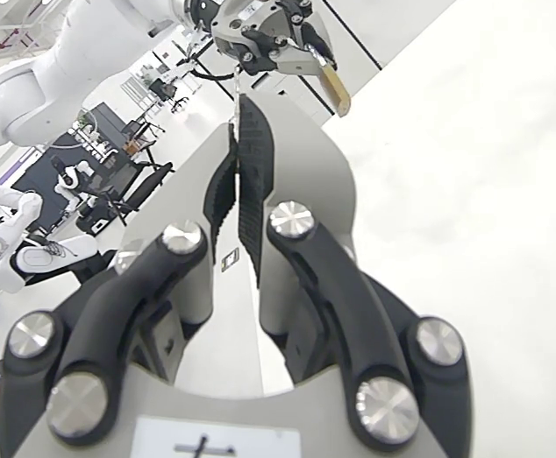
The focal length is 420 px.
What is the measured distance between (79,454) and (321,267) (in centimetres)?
4.8

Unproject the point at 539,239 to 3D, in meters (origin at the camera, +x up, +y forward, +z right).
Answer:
(-0.005, 0.315, 0.179)

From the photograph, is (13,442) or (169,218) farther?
(169,218)

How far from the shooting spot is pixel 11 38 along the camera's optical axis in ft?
18.160

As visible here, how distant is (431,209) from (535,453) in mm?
209

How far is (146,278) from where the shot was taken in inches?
3.10

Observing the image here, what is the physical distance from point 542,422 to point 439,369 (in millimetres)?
215

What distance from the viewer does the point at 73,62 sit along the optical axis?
461mm

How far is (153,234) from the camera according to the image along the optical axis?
91 millimetres

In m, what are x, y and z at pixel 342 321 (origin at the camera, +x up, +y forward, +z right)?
(-0.015, 0.078, 0.011)

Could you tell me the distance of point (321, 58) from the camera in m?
0.320

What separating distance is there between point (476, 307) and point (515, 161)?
0.446 feet

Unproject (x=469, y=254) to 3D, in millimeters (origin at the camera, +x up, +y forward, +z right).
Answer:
(-16, 349, 146)

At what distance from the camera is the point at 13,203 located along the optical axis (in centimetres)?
181.9

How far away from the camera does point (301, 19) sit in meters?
0.324

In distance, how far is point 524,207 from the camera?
0.338m

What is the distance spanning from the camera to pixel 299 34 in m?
0.327

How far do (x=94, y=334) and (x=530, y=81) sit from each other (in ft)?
1.541

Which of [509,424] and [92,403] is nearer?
[92,403]

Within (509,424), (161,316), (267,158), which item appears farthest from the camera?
(509,424)

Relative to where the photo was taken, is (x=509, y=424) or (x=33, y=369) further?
(x=509, y=424)

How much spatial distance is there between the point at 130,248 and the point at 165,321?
0.63 inches

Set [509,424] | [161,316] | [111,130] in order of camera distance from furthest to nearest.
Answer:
[111,130]
[509,424]
[161,316]
